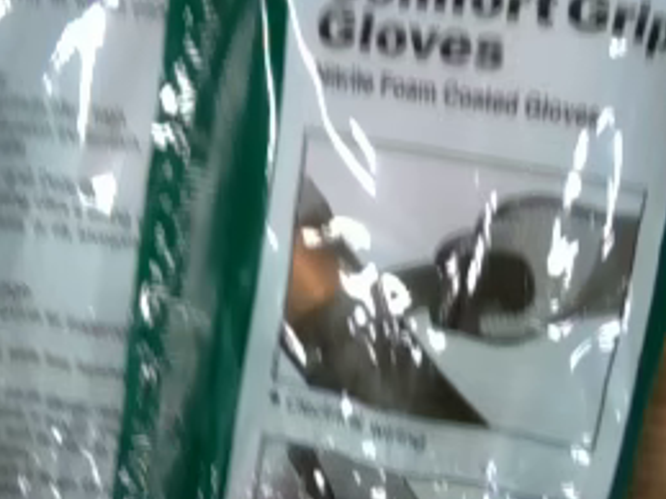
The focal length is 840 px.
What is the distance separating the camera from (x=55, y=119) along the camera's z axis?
146 millimetres

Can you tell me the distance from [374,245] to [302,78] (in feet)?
0.09

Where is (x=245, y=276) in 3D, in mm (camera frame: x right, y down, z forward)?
(-14, 4, 136)

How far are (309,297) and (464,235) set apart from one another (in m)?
0.03

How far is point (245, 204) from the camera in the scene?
0.446ft

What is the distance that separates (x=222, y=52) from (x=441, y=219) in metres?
0.04

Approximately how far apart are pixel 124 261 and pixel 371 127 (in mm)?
48

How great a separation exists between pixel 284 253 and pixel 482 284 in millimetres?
32

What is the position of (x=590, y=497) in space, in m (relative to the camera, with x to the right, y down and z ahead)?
(0.041, 0.040, 0.129)

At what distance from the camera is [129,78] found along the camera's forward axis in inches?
5.59

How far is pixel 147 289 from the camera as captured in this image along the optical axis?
14.2 cm

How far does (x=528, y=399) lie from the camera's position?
128 mm

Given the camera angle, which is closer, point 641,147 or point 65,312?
point 641,147

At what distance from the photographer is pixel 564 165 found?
0.417ft

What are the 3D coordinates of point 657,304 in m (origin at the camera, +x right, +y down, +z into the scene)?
(0.050, 0.009, 0.126)

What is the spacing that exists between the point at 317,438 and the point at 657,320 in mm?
57

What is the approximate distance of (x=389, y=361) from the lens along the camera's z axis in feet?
0.43

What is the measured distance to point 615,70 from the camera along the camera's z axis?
125 mm

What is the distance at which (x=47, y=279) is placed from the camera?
14.7cm
